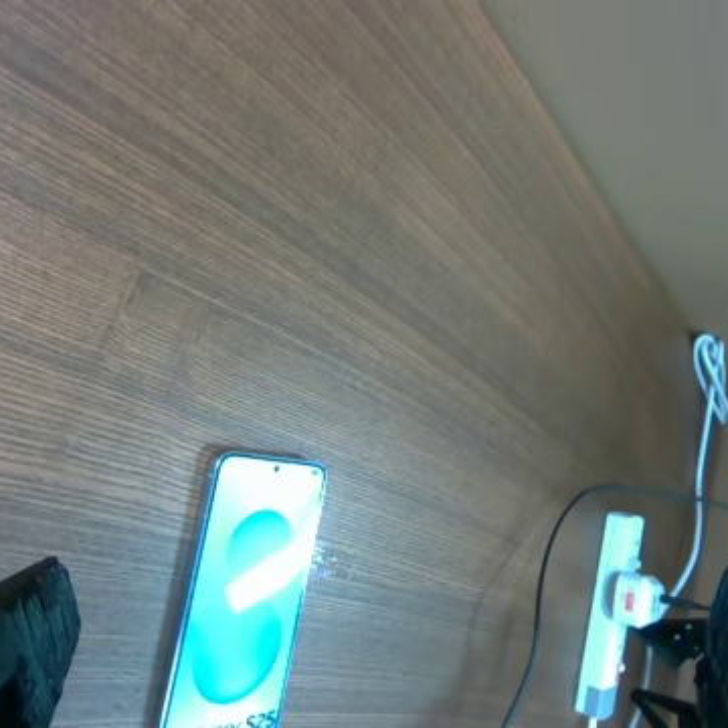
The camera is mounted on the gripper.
How much must you move, and which ways, to put your fingers on the phone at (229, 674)?
=> Go 8.3 centimeters left, 20.0 centimeters down and 14.6 centimeters forward.
